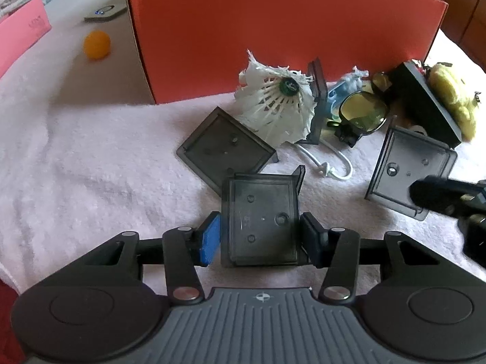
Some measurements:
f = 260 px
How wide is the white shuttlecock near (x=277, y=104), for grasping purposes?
5.9 cm
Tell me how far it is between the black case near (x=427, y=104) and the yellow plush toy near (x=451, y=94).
4.3 cm
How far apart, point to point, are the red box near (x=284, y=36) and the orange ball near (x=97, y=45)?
24.7 cm
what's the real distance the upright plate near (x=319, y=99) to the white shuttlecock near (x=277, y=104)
3.0 cm
